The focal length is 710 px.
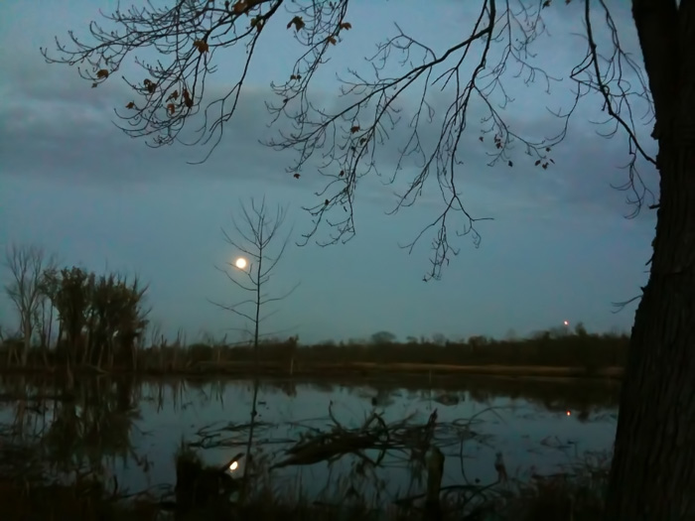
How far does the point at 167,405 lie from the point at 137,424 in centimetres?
87

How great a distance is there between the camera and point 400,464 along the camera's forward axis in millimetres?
8477

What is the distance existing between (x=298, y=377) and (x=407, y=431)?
2808 millimetres

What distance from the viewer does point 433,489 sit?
7410 mm

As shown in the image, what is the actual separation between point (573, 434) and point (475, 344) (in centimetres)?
247

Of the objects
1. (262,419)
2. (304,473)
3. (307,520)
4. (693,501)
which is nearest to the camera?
(693,501)

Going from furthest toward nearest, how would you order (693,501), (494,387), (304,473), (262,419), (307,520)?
1. (494,387)
2. (262,419)
3. (304,473)
4. (307,520)
5. (693,501)

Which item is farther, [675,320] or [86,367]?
[86,367]

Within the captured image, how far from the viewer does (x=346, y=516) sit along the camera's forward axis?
6.91 metres

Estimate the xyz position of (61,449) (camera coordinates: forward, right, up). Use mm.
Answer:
(8938, -3622, -2386)

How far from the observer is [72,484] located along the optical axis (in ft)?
25.4

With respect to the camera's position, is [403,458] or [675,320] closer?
[675,320]

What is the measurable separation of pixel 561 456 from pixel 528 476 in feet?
3.30

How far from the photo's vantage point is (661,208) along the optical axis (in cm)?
455

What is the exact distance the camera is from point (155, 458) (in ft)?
28.3

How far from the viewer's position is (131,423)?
9.98 m

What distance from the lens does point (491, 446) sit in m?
9.45

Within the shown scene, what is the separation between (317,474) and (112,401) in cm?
437

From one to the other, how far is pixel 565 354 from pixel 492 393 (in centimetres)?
143

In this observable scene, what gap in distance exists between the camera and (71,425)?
9.84m

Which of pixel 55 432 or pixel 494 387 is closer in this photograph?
pixel 55 432

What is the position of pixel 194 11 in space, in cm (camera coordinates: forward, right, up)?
(654, -142, 231)

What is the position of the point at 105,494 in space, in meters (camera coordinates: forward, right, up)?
(7.50, -2.56, -2.49)
